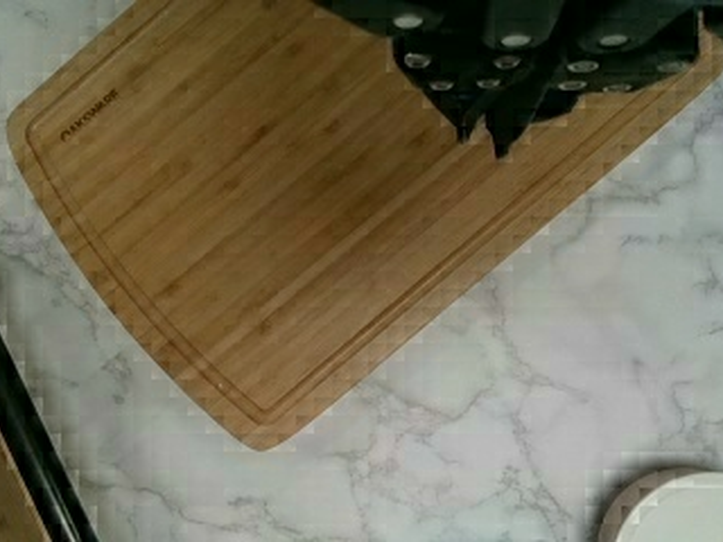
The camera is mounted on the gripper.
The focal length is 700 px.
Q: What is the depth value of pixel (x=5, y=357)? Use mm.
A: It's 404 millimetres away.
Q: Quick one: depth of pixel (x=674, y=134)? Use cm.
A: About 46.2 centimetres.
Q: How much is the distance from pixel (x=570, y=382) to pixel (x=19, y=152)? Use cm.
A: 40.4 centimetres or so.
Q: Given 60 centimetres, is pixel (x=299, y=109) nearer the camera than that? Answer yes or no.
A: Yes.
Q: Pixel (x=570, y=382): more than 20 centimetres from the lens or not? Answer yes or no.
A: Yes.
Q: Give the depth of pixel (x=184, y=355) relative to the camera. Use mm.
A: 456 millimetres, roughly.
